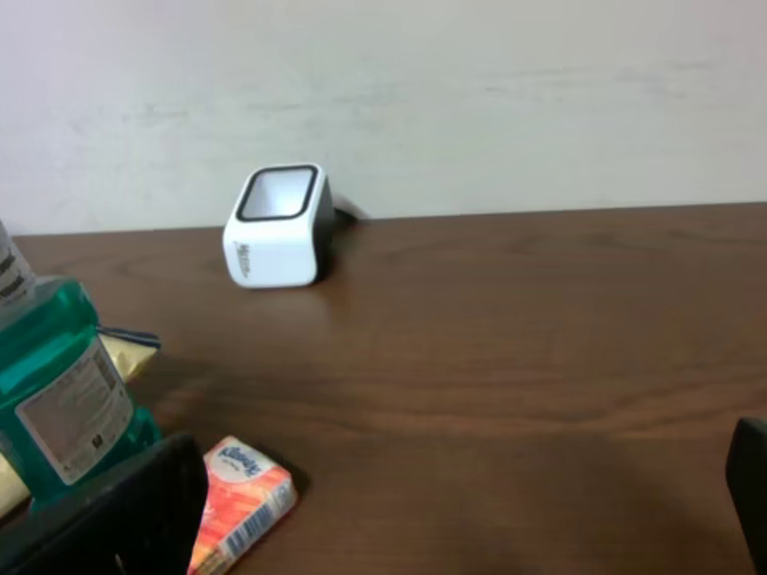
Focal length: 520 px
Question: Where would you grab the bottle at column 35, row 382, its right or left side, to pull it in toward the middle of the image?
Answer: right

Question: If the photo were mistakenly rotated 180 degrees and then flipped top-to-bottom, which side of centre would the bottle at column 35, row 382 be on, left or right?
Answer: right

